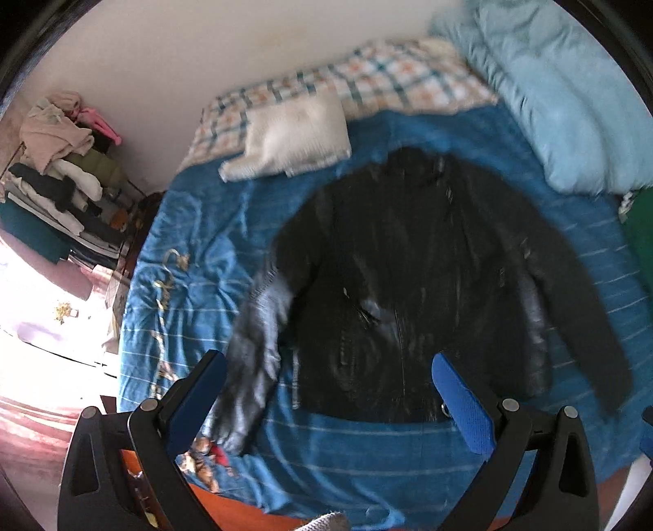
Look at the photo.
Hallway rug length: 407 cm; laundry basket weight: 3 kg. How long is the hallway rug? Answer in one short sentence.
The hallway rug is 407 cm long.

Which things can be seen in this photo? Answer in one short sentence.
There is a black jacket, a blue striped bedspread, a folded white cloth, a checked pillow, a light blue comforter, a pile of clothes and black grippers with blue pads.

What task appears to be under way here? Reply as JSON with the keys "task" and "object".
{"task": "handling or folding clothing on a bed", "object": "black jacket"}

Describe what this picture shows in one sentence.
A black jacket is spread out on a bed with a blue striped cover, with black grippers with blue pads at the bottom and a pile of clothes off to the left.

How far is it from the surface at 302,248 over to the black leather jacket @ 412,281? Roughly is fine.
20cm

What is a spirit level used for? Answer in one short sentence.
A spirit level is used to check whether a surface is perfectly horizontal or vertical.

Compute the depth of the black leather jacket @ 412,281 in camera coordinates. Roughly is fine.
39cm

